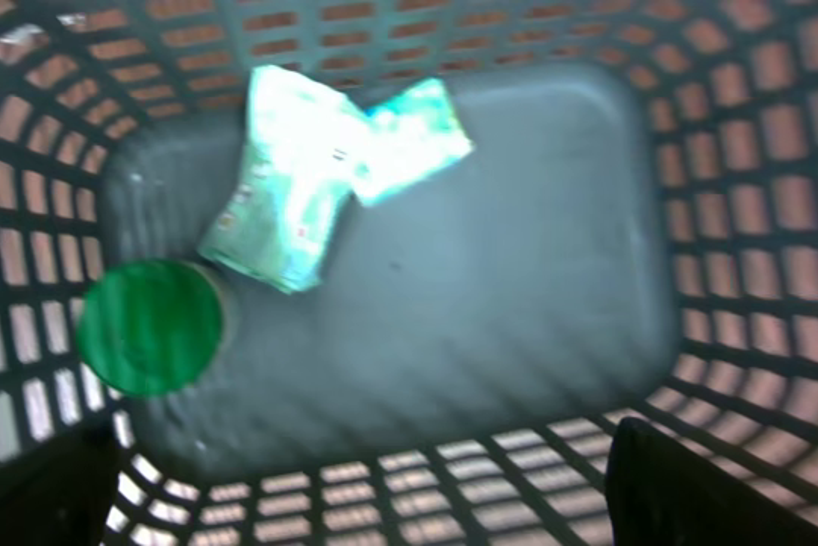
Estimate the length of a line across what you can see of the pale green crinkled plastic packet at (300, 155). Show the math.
True size ~ 11.5 cm
Edge pixels: (263, 279), (322, 86)
Apparent size = sqrt((322 - 263)**2 + (279 - 86)**2) = 202 px
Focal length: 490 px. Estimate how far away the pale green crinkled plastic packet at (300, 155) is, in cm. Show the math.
Depth = focal length * true size / apparent size = 490 * 11.5 / 202 = 27.9 cm
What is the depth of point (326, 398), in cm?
32.1
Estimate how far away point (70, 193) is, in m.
0.275
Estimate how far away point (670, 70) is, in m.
0.289
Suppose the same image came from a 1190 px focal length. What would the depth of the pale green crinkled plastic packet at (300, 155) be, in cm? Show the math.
Depth = focal length * true size / apparent size = 1190 * 11.5 / 202 = 67.7 cm
